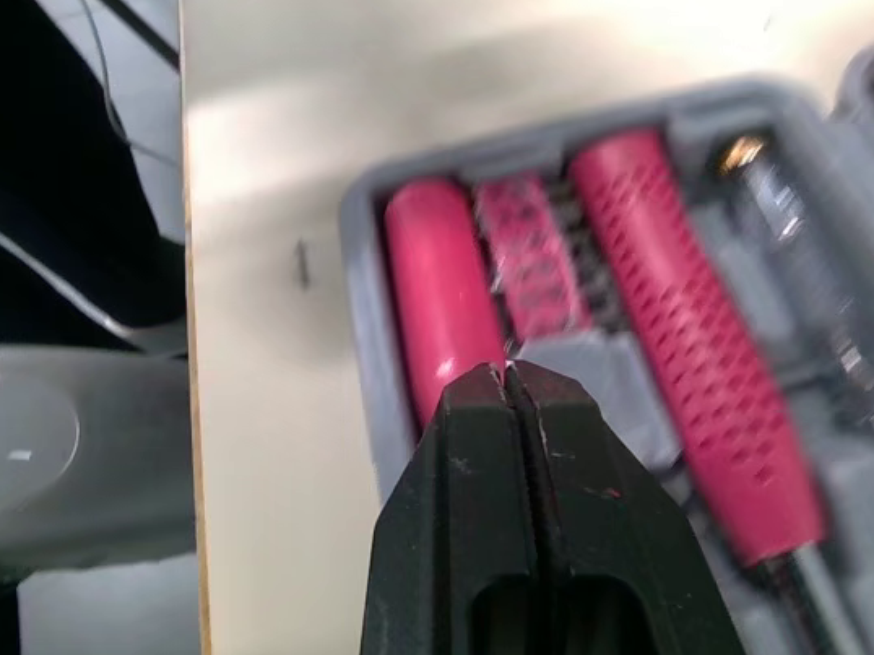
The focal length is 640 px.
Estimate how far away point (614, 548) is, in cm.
5.9
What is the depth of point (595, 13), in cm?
20.1
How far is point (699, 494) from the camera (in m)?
0.126
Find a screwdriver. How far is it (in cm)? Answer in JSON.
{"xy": [743, 452], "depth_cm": 12.2}
